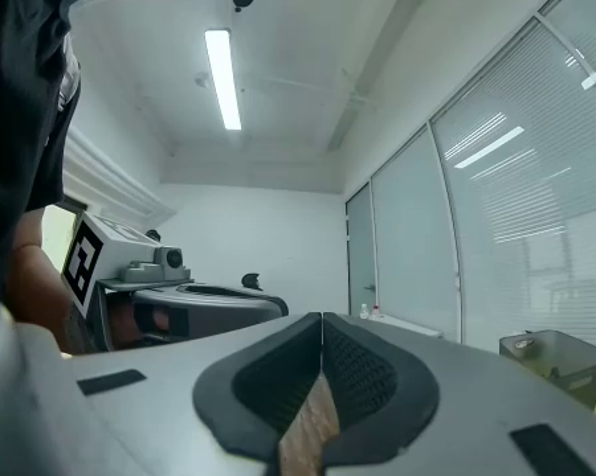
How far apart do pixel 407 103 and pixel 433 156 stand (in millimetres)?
704

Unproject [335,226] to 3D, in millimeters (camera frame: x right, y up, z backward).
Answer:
(603, 176, -3173)

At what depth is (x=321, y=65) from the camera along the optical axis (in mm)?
1851

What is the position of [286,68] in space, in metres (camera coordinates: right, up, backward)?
(-0.183, 2.003, -1.901)

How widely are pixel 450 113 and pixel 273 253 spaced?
271.0cm

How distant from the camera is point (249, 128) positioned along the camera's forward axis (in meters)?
2.948

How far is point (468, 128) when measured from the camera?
0.913 metres

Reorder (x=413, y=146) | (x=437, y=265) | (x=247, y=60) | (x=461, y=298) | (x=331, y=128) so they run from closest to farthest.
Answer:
(x=461, y=298) < (x=437, y=265) < (x=413, y=146) < (x=247, y=60) < (x=331, y=128)

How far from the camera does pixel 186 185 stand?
9.986ft

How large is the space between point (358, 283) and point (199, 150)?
11.053 feet

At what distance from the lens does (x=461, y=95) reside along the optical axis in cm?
89.9

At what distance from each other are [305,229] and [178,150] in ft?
8.709

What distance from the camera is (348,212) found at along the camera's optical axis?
3.106 m

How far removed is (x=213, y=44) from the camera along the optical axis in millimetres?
1092

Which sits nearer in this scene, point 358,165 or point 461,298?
point 461,298

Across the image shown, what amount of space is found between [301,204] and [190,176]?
1915mm

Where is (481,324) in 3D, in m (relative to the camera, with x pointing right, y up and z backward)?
(1.052, -0.549, -0.871)

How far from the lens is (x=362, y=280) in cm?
255.2

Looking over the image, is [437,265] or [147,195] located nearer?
[437,265]

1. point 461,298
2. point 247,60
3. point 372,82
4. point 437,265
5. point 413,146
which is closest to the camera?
point 461,298

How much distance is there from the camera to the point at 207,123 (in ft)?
8.907

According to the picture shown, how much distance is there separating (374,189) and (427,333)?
165.7 centimetres

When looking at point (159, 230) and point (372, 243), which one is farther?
point (159, 230)
